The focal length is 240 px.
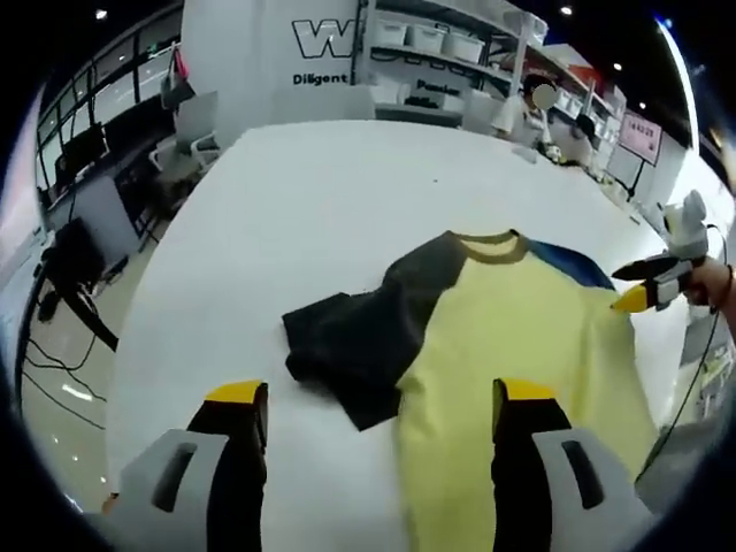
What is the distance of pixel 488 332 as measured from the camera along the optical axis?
0.204 meters

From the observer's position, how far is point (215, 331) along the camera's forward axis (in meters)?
0.188

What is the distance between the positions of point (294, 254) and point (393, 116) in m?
2.454

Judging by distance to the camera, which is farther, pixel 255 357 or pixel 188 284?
pixel 188 284

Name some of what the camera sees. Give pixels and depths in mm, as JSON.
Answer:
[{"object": "white table", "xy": [288, 196], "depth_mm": 357}, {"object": "t-shirt", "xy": [506, 345], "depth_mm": 197}]

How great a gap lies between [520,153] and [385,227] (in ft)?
2.971

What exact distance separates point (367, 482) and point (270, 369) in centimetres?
11.4

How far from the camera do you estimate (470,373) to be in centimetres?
17.5

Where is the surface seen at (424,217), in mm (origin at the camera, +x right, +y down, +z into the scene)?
(74, -83, 340)

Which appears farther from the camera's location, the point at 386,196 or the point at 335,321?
the point at 386,196

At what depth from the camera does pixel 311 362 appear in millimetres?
143

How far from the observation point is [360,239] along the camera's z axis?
0.293 meters

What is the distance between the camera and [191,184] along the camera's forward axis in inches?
52.92

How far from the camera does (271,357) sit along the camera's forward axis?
0.181 m

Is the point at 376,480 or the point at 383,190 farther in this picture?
the point at 383,190

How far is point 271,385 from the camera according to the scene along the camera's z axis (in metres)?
0.165

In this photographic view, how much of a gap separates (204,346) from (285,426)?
0.105 metres

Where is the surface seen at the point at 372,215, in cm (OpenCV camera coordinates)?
(-0.2, -8.3, 33.1)
